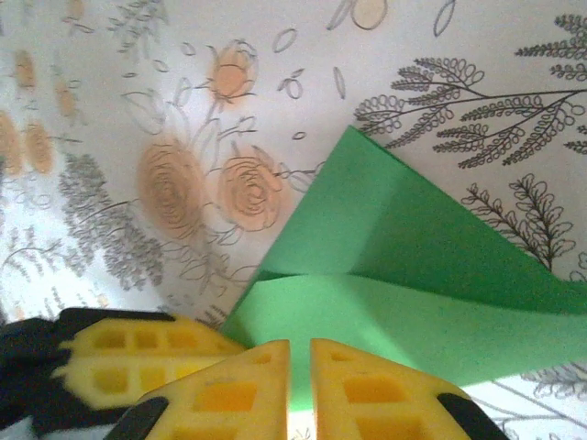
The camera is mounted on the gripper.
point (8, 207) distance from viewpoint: 233 millimeters
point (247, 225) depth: 127 millimeters
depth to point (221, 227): 134 millimeters
